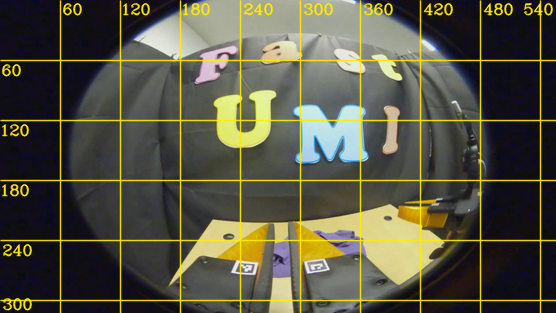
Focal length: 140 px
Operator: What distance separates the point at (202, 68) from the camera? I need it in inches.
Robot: 26.9 inches
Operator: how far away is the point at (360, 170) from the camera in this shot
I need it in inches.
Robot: 25.6 inches
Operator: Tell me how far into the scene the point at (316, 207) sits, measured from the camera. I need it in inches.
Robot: 27.0 inches
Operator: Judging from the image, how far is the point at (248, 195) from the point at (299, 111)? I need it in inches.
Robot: 21.7 inches
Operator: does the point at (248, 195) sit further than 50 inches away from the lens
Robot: No
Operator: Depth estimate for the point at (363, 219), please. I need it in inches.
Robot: 24.8 inches
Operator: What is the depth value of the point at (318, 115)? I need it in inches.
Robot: 25.1 inches
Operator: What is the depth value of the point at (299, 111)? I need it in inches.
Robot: 25.6 inches
